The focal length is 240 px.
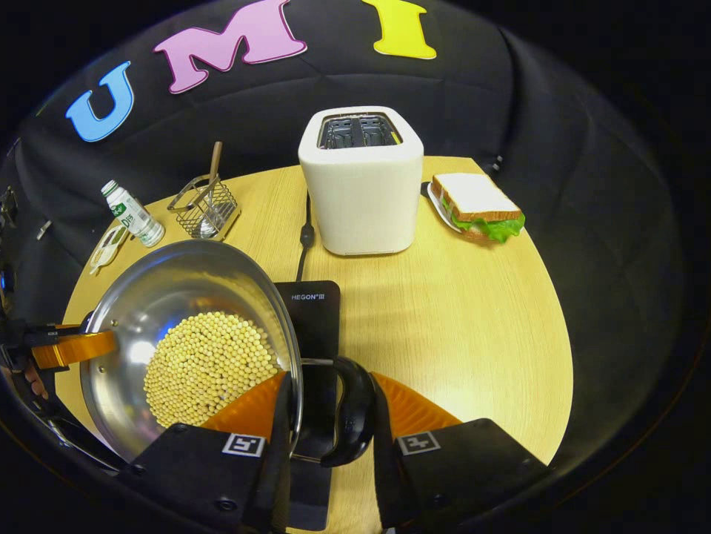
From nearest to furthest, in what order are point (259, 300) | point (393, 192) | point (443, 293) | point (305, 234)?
point (259, 300)
point (393, 192)
point (443, 293)
point (305, 234)

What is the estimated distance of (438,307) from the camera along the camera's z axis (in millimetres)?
255

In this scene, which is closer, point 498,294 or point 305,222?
point 498,294

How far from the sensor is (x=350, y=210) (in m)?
0.236

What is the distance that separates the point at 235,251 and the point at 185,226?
11.86 inches

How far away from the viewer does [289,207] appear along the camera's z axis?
40.7cm

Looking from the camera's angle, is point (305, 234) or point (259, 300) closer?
point (259, 300)

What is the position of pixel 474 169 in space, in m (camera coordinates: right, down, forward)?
(0.251, -0.226, 0.410)

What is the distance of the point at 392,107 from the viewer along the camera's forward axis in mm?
473

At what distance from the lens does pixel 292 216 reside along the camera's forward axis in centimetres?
39.1

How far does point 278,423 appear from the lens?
7.4 cm

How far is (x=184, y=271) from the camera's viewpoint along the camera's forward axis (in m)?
0.187

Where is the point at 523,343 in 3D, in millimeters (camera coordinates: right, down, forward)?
(200, 96, 213)

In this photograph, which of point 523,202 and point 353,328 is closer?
point 353,328

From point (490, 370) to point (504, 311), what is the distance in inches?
3.20

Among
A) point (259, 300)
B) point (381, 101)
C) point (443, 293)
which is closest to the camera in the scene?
point (259, 300)

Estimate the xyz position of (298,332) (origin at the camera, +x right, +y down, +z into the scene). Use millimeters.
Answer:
(-53, 70, 210)

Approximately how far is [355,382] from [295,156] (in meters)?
0.643

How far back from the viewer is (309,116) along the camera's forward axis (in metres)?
0.477

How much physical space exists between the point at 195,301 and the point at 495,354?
32.5 cm

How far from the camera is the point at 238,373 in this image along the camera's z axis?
164 mm

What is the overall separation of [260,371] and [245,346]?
0.030m

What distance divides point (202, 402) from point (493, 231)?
1.237ft
